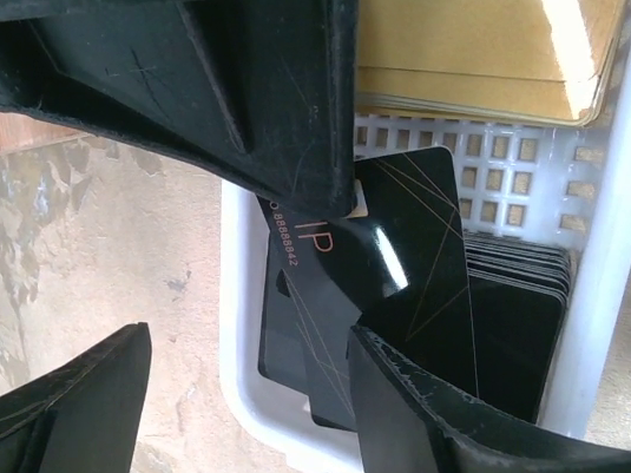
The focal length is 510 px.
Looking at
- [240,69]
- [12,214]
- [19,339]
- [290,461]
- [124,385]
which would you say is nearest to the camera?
[240,69]

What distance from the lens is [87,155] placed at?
9.80 inches

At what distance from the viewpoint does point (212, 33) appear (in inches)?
3.47

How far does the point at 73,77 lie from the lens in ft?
0.320

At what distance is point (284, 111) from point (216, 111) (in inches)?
0.55

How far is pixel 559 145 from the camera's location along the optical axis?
0.149m

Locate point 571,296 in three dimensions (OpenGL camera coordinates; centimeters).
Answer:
(5.8, -1.4, -12.0)

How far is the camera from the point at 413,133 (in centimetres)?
16.6

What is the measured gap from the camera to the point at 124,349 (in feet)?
0.383

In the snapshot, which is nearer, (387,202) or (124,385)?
(124,385)

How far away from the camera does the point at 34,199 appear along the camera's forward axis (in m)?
0.278

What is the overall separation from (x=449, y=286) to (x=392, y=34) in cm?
6.7

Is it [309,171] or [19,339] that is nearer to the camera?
[309,171]

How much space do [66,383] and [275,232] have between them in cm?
8.1

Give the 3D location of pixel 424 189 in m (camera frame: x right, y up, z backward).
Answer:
(0.028, 0.012, -0.135)

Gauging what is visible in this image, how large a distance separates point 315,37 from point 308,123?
0.021m

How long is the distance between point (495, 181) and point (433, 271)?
0.040 meters

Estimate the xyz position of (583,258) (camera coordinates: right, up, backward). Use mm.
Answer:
(59, -5, -116)

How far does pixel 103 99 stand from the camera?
0.332ft

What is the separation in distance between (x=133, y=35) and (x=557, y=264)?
11.4cm

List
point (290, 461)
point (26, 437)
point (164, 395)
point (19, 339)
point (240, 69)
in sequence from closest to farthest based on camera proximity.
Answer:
point (26, 437) → point (240, 69) → point (290, 461) → point (164, 395) → point (19, 339)

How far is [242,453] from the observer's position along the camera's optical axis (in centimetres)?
23.0

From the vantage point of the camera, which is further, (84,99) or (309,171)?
(309,171)
